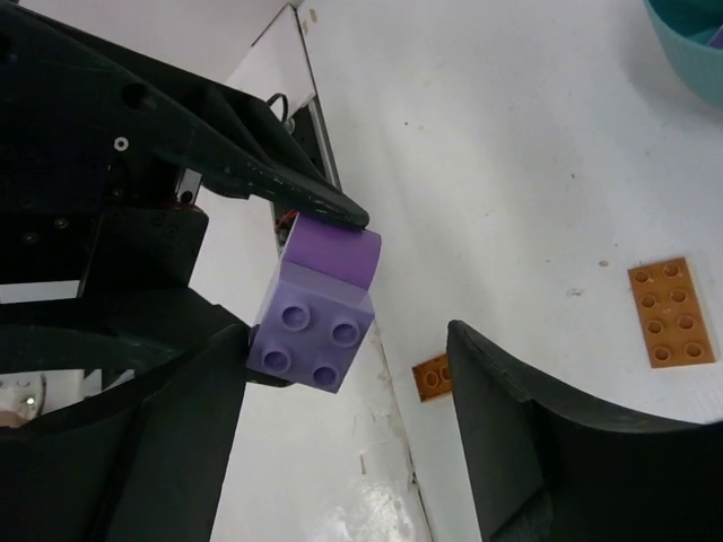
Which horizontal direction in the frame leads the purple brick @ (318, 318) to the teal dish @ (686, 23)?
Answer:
right
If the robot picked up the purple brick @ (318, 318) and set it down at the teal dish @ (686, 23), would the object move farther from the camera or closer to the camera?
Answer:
farther
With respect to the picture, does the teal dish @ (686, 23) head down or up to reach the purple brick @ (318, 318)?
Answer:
down
